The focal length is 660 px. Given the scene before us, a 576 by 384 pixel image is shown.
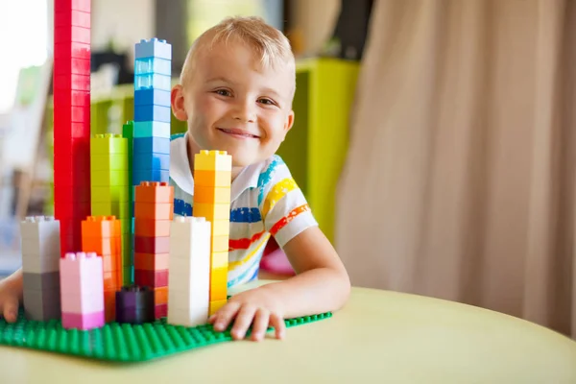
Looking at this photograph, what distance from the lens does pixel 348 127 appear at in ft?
7.95

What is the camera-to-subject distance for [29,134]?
155 inches

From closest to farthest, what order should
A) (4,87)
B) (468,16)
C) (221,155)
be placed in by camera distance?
(221,155) → (468,16) → (4,87)

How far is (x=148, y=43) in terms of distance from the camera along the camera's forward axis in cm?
77

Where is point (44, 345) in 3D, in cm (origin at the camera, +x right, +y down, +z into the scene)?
(-23, 15, 63)

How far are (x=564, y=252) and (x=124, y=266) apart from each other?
1336mm

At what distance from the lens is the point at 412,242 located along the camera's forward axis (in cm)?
213

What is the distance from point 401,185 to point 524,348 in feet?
4.83

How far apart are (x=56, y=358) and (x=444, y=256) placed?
1590mm

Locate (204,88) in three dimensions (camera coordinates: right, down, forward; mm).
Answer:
(-128, -157, 999)

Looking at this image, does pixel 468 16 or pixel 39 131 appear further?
pixel 39 131

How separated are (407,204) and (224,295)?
1.45 metres

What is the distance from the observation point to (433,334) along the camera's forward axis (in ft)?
2.43

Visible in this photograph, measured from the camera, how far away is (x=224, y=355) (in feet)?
2.03

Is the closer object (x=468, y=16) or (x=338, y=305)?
(x=338, y=305)

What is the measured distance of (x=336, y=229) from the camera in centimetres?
237

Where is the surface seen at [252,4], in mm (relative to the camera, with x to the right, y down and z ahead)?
(-167, -892, 3123)

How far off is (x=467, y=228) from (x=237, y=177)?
3.60 ft

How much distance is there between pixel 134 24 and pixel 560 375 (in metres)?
3.73

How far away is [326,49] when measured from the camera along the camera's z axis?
252 cm

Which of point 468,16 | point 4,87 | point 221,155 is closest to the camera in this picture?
point 221,155

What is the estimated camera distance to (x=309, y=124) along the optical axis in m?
2.38

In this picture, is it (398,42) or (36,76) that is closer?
(398,42)
